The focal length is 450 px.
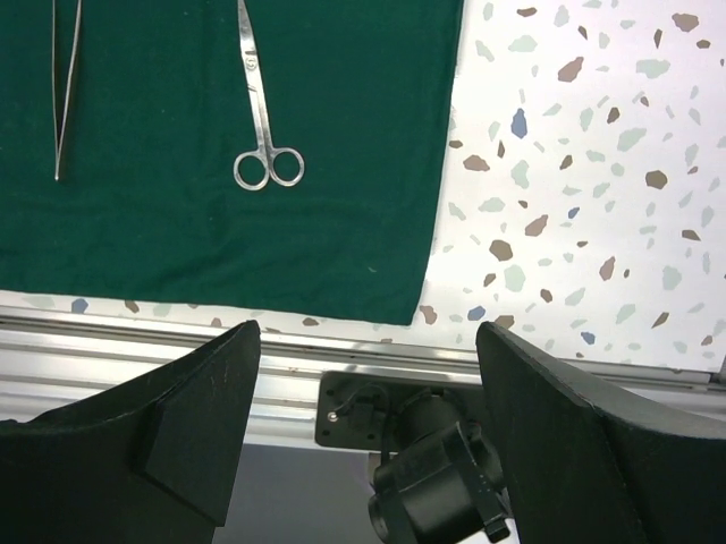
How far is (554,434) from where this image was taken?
8.7 centimetres

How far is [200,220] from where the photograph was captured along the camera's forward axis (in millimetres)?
347

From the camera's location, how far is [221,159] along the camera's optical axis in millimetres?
337

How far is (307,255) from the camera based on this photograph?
0.359 metres

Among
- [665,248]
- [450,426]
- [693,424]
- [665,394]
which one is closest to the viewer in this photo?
[693,424]

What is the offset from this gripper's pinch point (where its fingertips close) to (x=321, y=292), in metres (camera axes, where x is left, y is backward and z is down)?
(0.040, -0.217, -0.006)

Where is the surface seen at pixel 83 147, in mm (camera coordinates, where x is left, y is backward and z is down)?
(216, -330, -98)

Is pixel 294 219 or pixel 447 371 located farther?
pixel 447 371

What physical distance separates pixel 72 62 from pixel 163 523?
0.351 m

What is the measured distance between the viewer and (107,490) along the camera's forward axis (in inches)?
2.51

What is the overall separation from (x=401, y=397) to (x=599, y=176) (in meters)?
0.246

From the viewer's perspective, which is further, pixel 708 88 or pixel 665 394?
pixel 665 394

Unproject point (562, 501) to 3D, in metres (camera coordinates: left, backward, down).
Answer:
(-0.036, -0.084, 0.042)

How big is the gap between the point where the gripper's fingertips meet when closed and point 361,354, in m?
0.243

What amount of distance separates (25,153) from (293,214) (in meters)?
0.203

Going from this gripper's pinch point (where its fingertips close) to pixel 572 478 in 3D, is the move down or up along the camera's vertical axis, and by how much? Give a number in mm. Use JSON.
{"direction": "down", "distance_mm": 18}

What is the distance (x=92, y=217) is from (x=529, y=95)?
348mm

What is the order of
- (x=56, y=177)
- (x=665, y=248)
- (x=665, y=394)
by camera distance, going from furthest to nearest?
1. (x=665, y=394)
2. (x=665, y=248)
3. (x=56, y=177)

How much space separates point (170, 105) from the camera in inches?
12.84

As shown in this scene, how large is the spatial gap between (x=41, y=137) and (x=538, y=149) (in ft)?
1.232

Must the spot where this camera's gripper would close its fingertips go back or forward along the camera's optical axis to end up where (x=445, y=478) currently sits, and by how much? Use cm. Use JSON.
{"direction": "forward", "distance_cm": 11.7}

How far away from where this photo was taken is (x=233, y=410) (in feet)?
0.393

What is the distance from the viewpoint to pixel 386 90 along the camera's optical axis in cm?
33.1

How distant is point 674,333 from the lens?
15.51 inches

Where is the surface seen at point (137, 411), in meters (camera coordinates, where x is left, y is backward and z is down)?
(0.040, -0.075, 0.023)

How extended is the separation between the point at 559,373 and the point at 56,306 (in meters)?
0.401
